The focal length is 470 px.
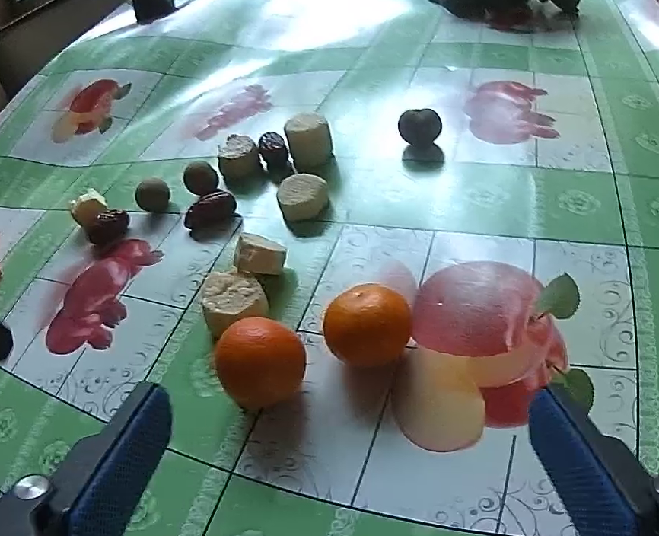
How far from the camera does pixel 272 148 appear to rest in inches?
11.25

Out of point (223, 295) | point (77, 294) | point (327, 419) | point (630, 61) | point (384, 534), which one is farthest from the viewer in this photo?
point (630, 61)

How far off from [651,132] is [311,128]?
0.728ft

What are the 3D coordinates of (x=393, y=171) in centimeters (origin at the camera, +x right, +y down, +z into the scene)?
(3.7, -5.6, 26.7)

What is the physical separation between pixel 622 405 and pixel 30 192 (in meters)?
0.472

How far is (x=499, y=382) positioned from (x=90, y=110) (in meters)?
0.456

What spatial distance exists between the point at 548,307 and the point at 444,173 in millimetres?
105

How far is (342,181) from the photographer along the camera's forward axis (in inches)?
10.67

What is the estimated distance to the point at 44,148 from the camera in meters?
0.409

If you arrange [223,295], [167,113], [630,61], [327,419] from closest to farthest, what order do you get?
1. [327,419]
2. [223,295]
3. [630,61]
4. [167,113]

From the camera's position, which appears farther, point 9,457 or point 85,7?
point 85,7

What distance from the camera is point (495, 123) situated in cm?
28.1

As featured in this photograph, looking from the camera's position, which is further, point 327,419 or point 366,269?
point 366,269

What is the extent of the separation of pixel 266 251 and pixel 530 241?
12.5 centimetres

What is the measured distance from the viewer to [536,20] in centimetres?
39.9

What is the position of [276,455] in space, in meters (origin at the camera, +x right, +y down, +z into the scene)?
(-0.020, 0.071, 0.167)

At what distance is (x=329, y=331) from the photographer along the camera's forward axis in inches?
6.99

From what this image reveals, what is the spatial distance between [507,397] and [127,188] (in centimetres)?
29.4

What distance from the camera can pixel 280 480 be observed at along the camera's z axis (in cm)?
15.9

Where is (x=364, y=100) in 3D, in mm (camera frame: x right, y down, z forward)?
(25, -124, 334)

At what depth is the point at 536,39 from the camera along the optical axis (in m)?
0.367

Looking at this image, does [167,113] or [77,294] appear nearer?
[77,294]

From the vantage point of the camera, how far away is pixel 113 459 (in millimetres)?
78
